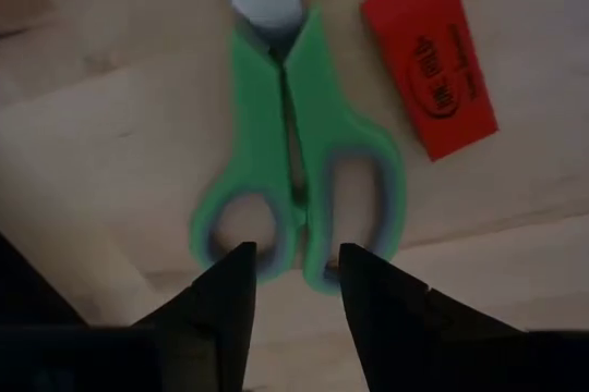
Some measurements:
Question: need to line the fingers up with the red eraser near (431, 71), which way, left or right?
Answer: right

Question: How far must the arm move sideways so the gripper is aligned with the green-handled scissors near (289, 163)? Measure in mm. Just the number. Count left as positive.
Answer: +4

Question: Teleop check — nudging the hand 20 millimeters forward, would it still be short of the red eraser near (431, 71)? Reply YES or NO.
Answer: NO

